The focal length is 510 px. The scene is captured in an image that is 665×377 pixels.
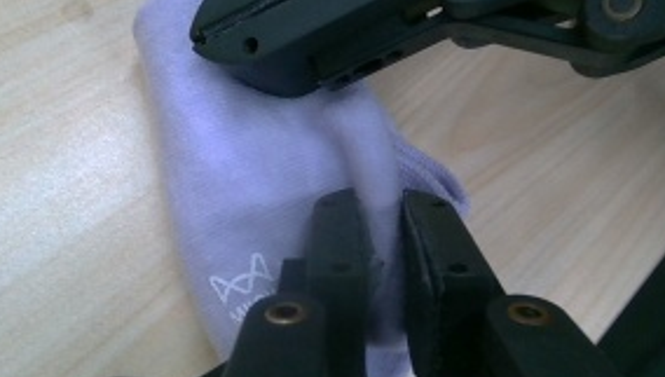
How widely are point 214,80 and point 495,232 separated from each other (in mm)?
92

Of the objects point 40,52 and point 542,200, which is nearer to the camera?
point 40,52

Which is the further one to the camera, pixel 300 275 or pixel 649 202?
pixel 649 202

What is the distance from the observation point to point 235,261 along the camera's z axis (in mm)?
89

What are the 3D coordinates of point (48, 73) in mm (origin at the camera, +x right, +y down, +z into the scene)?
(-62, -25, 111)

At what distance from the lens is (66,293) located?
10.4cm

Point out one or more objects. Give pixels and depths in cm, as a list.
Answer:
- lilac sock (244, 179): 8.9 cm

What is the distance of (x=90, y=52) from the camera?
0.12m

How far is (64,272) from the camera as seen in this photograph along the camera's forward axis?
0.344ft

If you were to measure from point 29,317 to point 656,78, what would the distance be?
0.664 feet

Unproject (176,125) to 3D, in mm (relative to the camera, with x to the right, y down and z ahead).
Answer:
(-27, -11, 89)

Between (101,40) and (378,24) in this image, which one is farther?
(101,40)

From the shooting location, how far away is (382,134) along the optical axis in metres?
0.09

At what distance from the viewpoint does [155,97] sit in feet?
0.30

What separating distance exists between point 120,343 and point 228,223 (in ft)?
0.14

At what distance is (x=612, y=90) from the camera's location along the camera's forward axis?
170 mm

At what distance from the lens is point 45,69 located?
111mm
